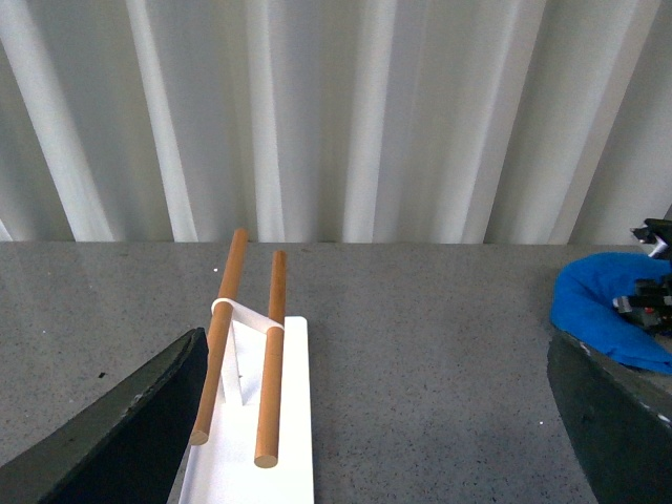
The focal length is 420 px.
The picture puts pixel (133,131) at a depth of 611 millimetres.
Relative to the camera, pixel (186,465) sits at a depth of 360 millimetres.
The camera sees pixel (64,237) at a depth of 714 millimetres.
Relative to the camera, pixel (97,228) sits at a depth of 672 millimetres.
